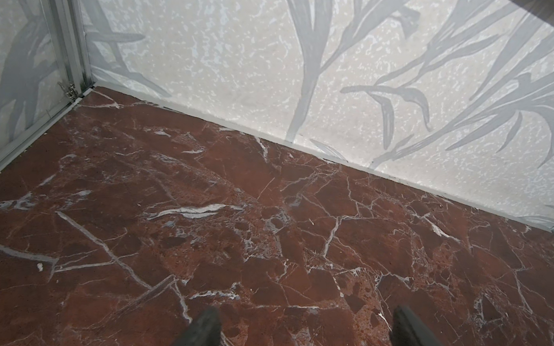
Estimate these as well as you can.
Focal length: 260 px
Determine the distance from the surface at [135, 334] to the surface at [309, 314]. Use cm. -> approx 19.0 cm
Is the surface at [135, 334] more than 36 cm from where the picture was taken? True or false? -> False.
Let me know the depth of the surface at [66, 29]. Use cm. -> About 44.2 cm from the camera.
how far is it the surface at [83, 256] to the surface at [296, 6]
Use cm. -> It's about 41.8 cm.
